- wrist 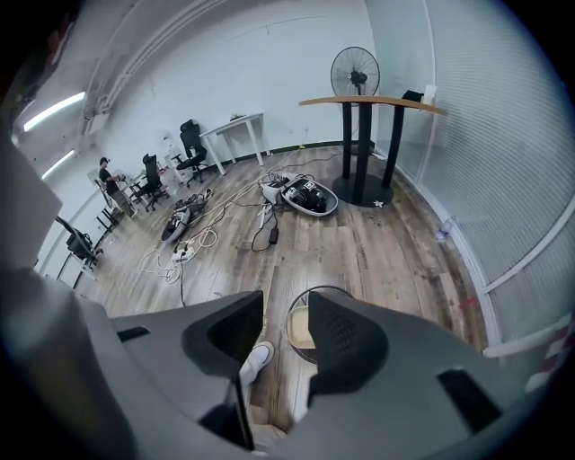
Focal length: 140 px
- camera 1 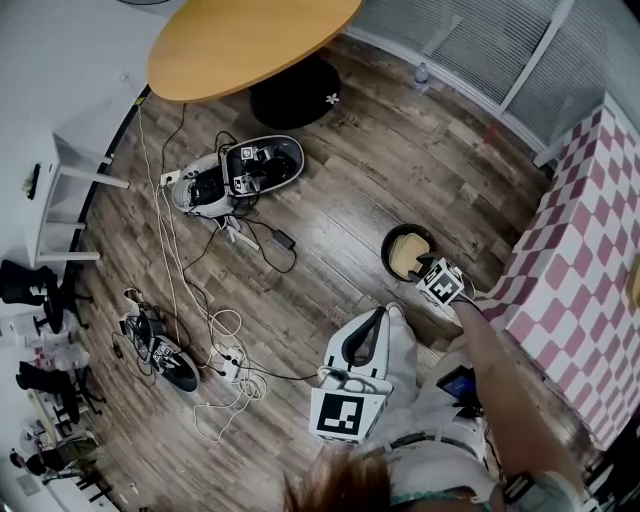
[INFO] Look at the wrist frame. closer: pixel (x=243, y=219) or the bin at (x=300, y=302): the bin at (x=300, y=302)
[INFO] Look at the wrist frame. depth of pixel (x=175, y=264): 91.4 cm
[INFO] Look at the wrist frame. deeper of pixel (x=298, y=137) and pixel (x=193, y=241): pixel (x=298, y=137)
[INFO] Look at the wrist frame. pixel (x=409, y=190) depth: 99.2 cm
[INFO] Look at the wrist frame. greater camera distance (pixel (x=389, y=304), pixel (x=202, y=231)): pixel (x=202, y=231)
